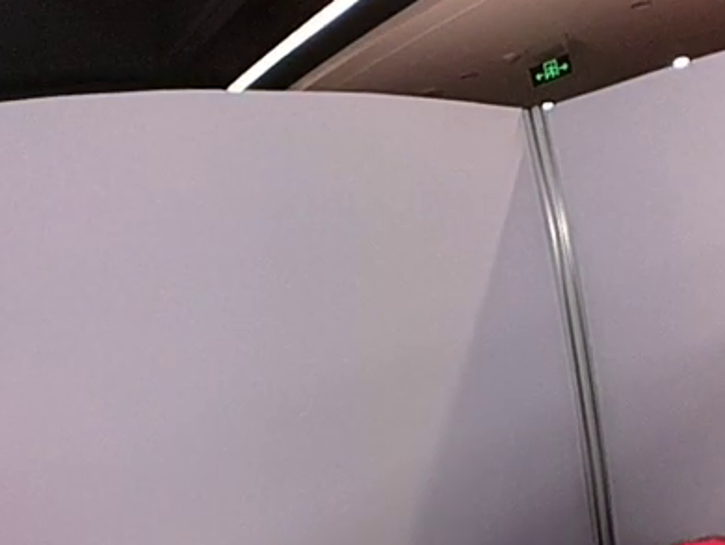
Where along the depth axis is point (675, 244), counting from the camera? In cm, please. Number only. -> 88.2
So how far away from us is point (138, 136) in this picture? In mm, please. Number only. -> 650
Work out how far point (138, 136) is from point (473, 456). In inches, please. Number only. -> 24.2
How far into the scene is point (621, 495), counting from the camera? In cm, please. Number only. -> 100.7
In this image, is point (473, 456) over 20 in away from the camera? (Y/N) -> Y.
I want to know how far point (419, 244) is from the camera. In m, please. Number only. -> 0.863
